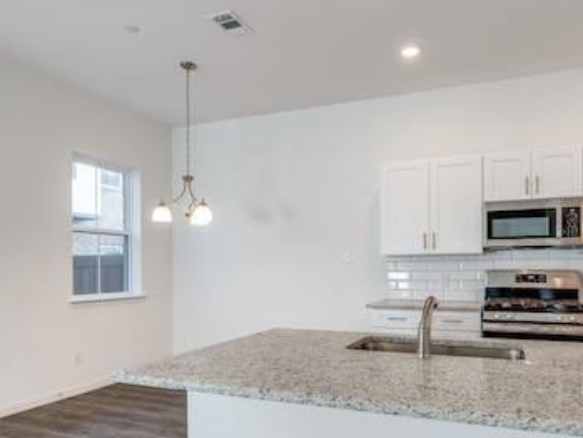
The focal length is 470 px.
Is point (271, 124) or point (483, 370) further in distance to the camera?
point (271, 124)

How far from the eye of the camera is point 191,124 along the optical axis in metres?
5.55

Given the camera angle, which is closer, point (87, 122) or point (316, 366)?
point (316, 366)

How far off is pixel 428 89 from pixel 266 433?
366 centimetres

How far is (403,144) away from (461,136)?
0.53m

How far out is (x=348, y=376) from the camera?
4.70ft

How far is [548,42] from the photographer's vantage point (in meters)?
3.43

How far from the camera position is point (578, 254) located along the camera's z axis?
12.2 feet

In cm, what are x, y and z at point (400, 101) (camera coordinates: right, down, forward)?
(104, -110, 455)

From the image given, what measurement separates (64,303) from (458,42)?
12.8 feet

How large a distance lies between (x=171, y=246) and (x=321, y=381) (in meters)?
4.46

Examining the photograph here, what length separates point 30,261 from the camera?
4.05 meters

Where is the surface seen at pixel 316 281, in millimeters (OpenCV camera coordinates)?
(263, 647, 4755)

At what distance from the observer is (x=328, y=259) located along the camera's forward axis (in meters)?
4.72

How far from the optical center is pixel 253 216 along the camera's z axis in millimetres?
5152

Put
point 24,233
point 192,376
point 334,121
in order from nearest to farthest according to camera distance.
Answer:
point 192,376
point 24,233
point 334,121

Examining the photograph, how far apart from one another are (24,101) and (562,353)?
13.9 ft

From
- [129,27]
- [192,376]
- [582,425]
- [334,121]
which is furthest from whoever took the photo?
[334,121]

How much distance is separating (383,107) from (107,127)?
2.70 m

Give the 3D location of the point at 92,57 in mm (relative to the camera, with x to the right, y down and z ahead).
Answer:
(-1519, -1223, 3879)

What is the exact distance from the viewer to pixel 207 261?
5363 mm

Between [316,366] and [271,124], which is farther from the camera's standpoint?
[271,124]

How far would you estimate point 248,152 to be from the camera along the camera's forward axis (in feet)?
17.2
